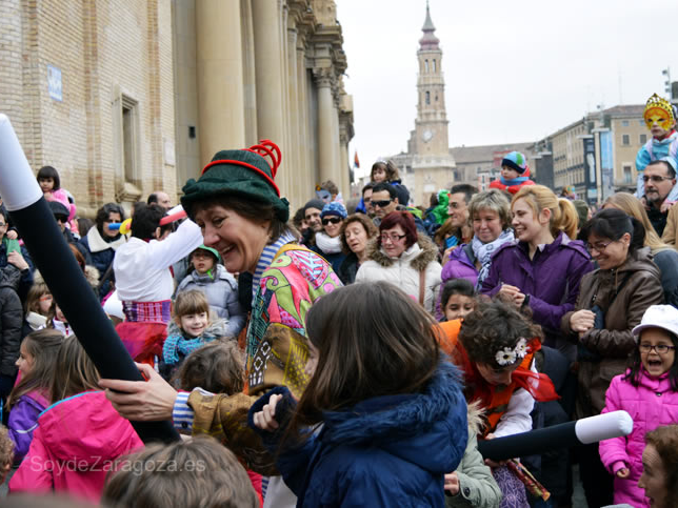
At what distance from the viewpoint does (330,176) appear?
4432 cm

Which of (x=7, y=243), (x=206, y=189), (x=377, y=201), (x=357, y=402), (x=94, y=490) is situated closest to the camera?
(x=357, y=402)

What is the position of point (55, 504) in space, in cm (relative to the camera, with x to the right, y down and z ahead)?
(-26, 23, 79)

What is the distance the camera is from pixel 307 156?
41309 mm

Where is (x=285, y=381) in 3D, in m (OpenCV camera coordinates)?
(-0.19, 0.45, 3.00)

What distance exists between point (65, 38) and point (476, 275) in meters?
10.1

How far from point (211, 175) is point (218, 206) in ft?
0.42

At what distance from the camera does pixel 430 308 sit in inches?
314

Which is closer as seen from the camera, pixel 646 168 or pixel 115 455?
pixel 115 455

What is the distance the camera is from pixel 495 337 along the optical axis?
4.52 meters

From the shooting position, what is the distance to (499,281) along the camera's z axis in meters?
6.85

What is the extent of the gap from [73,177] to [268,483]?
508 inches

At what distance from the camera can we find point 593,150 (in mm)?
47568

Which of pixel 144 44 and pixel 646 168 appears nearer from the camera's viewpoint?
pixel 646 168

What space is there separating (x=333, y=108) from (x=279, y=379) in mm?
48332

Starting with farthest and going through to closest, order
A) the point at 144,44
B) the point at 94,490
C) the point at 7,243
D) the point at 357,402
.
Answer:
the point at 144,44 → the point at 7,243 → the point at 94,490 → the point at 357,402

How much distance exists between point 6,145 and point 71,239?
8.75 metres

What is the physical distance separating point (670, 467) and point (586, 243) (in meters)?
2.64

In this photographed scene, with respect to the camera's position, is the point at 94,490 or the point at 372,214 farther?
the point at 372,214

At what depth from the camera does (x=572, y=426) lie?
2.59 meters

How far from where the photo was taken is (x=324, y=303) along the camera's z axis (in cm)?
270

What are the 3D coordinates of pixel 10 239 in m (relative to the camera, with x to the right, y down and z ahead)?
(-3.36, -0.15, 8.79)

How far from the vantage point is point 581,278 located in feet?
21.1
